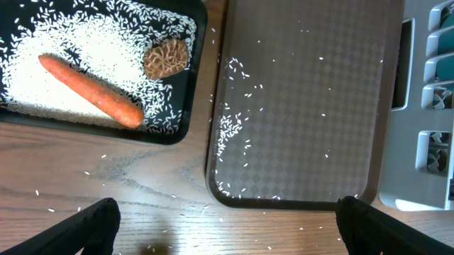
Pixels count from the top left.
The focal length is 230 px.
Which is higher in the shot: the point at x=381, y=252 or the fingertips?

the fingertips

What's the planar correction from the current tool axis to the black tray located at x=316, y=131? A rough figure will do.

right by 14cm; down by 10cm

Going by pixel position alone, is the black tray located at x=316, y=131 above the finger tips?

yes

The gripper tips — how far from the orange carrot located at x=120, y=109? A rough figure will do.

23cm

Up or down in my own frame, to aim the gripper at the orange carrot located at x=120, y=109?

down

